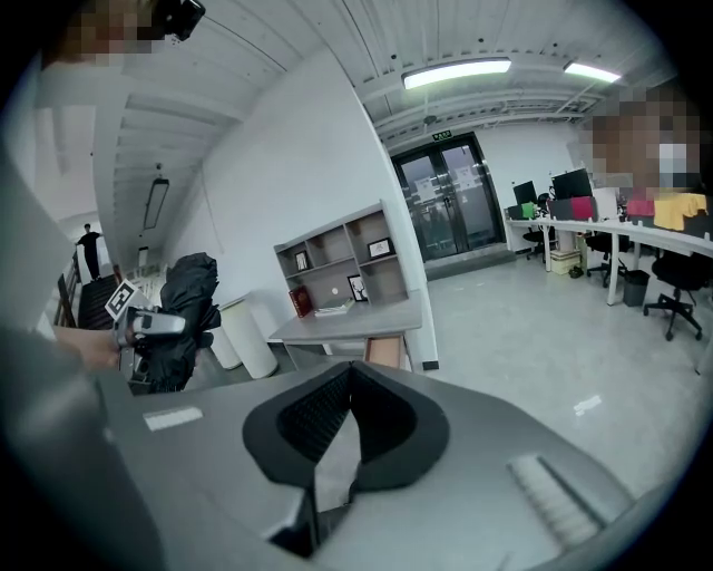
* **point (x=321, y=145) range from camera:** 3.4 feet.
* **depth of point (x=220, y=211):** 5.2 feet.
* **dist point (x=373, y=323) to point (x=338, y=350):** 2.7 feet.
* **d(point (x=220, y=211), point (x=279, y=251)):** 3.9 feet.
